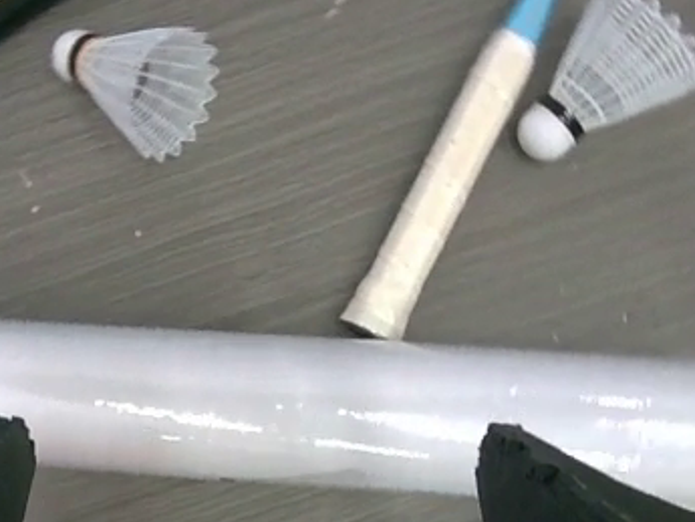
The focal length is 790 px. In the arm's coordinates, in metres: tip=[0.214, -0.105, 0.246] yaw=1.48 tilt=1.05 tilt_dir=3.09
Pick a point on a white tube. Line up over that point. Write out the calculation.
White tube: pixel (345, 414)
Spot straight below the gripper: (285, 459)
Error right in the image ≈ 0.024 m
Error up in the image ≈ 0.018 m
Image right, in the arm's axes = (cos(yaw), sin(yaw)) = (cos(1.48), sin(1.48)) = (0.091, 0.996)
Image up, in the arm's axes = (-sin(yaw), cos(yaw)) = (-0.996, 0.091)
Move = error right × image right + error up × image up = 0.024 × (0.091, 0.996) + 0.018 × (-0.996, 0.091) = (-0.016, 0.026) m
Goal = tip + move = (0.214, -0.105) + (-0.016, 0.026) = (0.198, -0.079) m
Length of the move = √((-0.016)² + 0.026²) = 0.031 m
Lined up to begin with (within 0.02 m)? 0.031 ≥ 0.02, so no
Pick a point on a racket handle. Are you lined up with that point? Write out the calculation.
Racket handle: pixel (377, 313)
Spot straight below the gripper: (285, 459)
Error right in the image ≈ 0.041 m
Error up in the image ≈ 0.066 m
Image right, in the arm's axes = (cos(yaw), sin(yaw)) = (cos(1.48), sin(1.48)) = (0.091, 0.996)
Image up, in the arm's axes = (-sin(yaw), cos(yaw)) = (-0.996, 0.091)
Move = error right × image right + error up × image up = 0.041 × (0.091, 0.996) + 0.066 × (-0.996, 0.091) = (-0.062, 0.047) m
Goal = tip + move = (0.214, -0.105) + (-0.062, 0.047) = (0.152, -0.058) m
Length of the move = √((-0.062)² + 0.047²) = 0.078 m
Lined up (within 0.02 m)? 0.078 ≥ 0.02, so no
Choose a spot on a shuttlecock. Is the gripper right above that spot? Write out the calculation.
Shuttlecock: pixel (150, 77)
Spot straight below the gripper: (285, 459)
Error right in the image ≈ -0.067 m
Error up in the image ≈ 0.190 m
Image right, in the arm's axes = (cos(yaw), sin(yaw)) = (cos(1.48), sin(1.48)) = (0.091, 0.996)
Image up, in the arm's axes = (-sin(yaw), cos(yaw)) = (-0.996, 0.091)
Move = error right × image right + error up × image up = -0.067 × (0.091, 0.996) + 0.190 × (-0.996, 0.091) = (-0.195, -0.049) m
Goal = tip + move = (0.214, -0.105) + (-0.195, -0.049) = (0.019, -0.154) m
Length of the move = √((-0.195)² + (-0.049)²) = 0.201 m
Lined up (within 0.02 m)? 0.201 ≥ 0.02, so no
